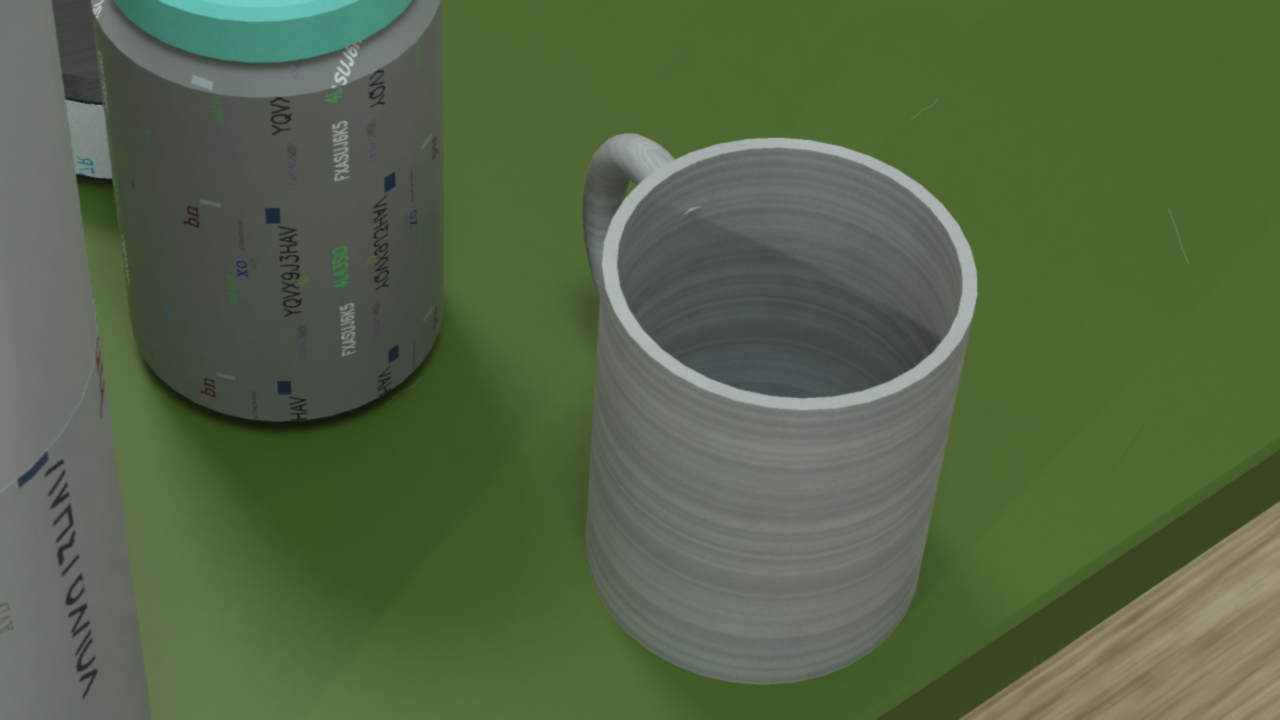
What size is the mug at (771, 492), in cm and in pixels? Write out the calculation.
Physical span ≈ 12.0 cm
Edges: (765, 684), (783, 138)
Apparent span = sqrt((783 - 765)^2 + (684 - 138)^2) = 546 px
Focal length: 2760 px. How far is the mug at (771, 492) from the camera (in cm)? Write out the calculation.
Depth = focal length * physical span / apparent span = 2760 * 12.0 / 546 = 60.7 cm
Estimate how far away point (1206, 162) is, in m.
0.728
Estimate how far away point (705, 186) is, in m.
0.592
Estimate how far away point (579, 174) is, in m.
0.713
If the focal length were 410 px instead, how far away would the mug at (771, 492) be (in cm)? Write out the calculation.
Depth = focal length * physical span / apparent span = 410 * 12.0 / 546 = 9.0 cm
